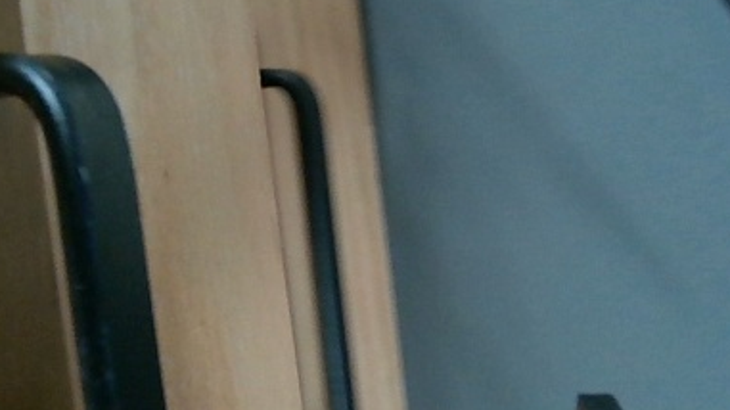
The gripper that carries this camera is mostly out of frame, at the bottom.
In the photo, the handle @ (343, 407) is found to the left of the gripper.
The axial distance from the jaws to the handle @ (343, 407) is 13 cm.
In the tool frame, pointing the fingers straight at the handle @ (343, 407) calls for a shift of 1 cm left and 6 cm down.
